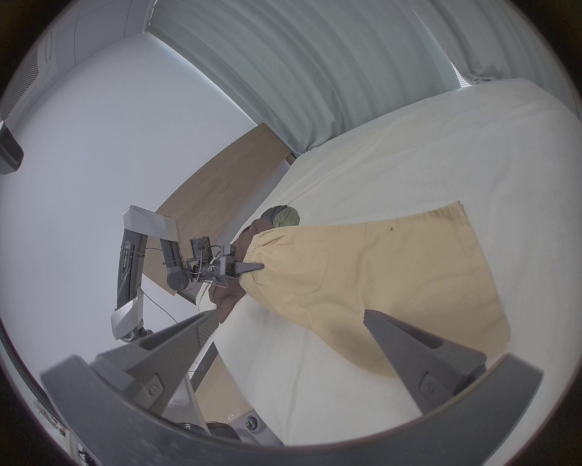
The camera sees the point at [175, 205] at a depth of 83 cm.
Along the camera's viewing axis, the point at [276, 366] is 25 cm out.
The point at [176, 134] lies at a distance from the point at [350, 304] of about 142 cm.
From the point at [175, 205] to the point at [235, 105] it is 110 cm.
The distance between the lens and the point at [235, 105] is 117 cm.
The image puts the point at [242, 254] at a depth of 57 cm.
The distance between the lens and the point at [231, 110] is 115 cm.
